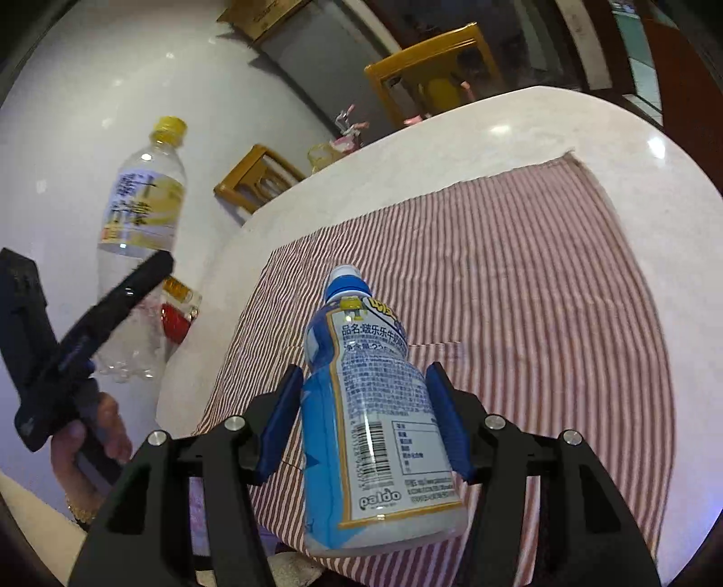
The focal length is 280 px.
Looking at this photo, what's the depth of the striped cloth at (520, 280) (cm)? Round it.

23 cm

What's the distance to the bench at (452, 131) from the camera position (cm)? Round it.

47 cm

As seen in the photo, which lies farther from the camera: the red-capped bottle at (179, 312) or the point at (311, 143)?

the point at (311, 143)

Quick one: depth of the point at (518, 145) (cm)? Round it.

33 cm

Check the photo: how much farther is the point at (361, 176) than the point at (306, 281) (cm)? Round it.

12 cm

